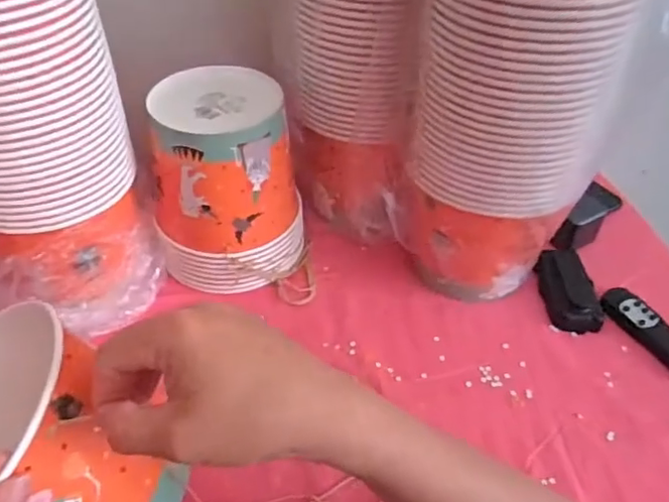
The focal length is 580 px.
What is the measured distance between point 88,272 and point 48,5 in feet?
0.773

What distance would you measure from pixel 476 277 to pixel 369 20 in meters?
0.276

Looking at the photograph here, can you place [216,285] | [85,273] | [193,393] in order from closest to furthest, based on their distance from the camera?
[193,393] < [85,273] < [216,285]

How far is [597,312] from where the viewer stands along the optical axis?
2.023 ft

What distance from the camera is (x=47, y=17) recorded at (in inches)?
18.46

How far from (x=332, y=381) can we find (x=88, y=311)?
1.164ft

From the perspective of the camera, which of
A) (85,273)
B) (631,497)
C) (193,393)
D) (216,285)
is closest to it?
(193,393)

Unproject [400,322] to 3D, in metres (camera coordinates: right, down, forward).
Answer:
(0.068, 0.073, 0.602)

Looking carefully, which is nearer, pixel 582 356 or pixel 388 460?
pixel 388 460

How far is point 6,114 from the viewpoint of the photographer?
0.485 meters

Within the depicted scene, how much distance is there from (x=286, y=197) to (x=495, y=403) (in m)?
0.288

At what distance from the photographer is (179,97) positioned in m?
0.564

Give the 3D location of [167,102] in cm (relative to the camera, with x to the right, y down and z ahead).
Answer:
(-16.0, -14.2, 55.5)

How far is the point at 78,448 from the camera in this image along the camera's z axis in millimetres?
337

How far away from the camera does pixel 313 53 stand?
56.5 centimetres

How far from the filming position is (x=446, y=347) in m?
0.588

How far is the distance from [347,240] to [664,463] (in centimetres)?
37.8

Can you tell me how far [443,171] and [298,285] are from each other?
8.00 inches

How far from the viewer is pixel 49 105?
19.77 inches

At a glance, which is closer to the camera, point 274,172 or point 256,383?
point 256,383

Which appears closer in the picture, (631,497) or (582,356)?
(631,497)

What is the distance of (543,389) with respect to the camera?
0.562 meters

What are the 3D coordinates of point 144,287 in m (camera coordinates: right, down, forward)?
(-0.194, 0.038, 0.592)
